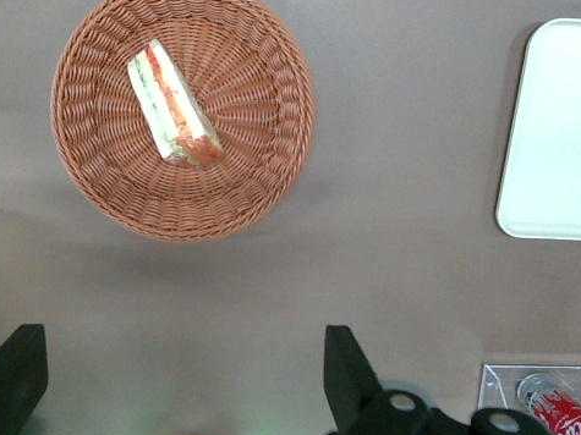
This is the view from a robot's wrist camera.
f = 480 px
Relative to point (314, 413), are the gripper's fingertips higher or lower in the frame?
The gripper's fingertips are higher in the frame.
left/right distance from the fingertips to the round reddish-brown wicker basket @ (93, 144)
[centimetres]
Roughly 14.4 centimetres left for the round reddish-brown wicker basket @ (93, 144).
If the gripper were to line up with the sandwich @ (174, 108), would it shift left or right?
That's left.
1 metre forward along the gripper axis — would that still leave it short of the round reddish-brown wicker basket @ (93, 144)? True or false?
false
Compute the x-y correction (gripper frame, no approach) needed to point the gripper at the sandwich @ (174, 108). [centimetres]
The alignment correction needed for the sandwich @ (174, 108) in the gripper's frame is 3.7 centimetres left and 7.2 centimetres up.
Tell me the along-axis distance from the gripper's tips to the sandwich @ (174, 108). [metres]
About 0.333 metres, forward only.
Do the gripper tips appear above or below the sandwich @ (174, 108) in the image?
The gripper tips appear below the sandwich @ (174, 108) in the image.
